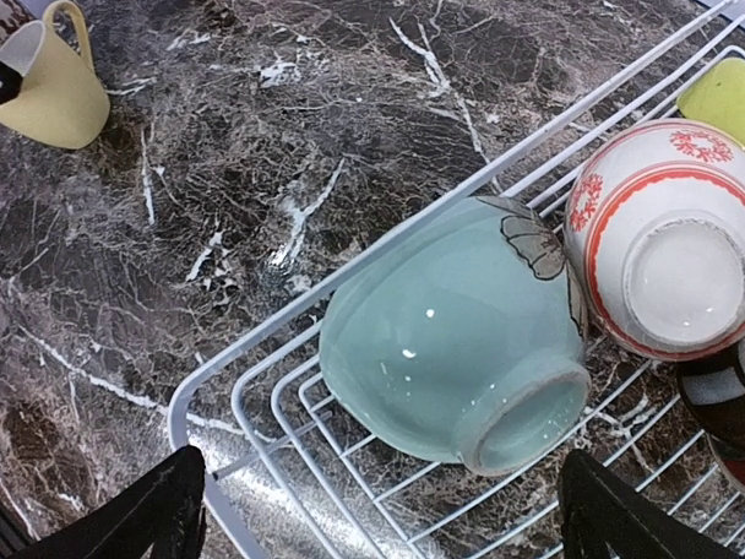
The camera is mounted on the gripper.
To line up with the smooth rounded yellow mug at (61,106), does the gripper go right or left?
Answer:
left
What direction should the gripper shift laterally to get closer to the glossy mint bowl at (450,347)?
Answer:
right
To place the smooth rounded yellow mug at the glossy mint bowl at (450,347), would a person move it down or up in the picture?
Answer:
down
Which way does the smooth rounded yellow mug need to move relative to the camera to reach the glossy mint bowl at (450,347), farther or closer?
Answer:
closer
